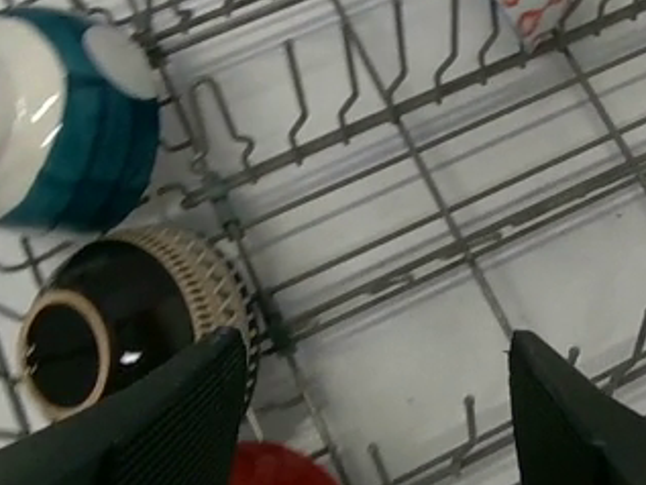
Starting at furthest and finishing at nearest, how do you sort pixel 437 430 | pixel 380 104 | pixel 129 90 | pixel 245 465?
pixel 380 104 > pixel 437 430 > pixel 129 90 > pixel 245 465

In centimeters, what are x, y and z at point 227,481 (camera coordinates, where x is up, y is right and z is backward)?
(-4.1, -1.6, -13.9)

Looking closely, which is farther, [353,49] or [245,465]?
[353,49]

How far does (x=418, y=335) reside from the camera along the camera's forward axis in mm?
445

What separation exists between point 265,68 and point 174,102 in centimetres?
5.9

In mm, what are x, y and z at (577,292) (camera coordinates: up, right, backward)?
(-29, 146, -444)

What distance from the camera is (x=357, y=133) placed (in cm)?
46.5

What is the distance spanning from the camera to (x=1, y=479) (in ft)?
0.27

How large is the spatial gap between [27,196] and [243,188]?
0.427 feet

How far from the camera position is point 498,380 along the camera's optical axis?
17.09 inches

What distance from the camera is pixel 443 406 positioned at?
43.2 cm

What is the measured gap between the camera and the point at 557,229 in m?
0.46

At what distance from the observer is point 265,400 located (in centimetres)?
43.9

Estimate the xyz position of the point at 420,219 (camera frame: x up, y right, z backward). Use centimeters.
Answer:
(1.3, 5.7, -45.8)

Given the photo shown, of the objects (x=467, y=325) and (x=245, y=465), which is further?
(x=467, y=325)

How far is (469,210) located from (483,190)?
1.5cm

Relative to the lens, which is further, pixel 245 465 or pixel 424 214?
pixel 424 214

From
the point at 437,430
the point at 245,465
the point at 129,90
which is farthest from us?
the point at 437,430

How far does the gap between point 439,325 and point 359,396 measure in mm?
59

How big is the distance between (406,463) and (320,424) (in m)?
0.05

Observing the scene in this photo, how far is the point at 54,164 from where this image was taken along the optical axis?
0.37m

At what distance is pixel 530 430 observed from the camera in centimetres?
12.4
